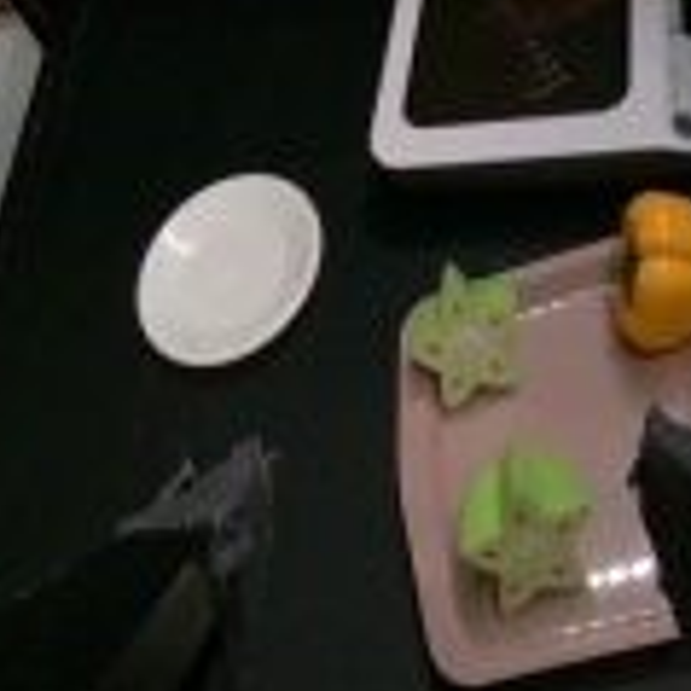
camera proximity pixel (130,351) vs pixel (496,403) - pixel (496,403)
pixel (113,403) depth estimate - 47.9 cm
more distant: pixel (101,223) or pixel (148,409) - pixel (101,223)
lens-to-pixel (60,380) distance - 49.8 cm
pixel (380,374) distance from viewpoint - 44.0 cm
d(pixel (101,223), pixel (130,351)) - 8.9 cm
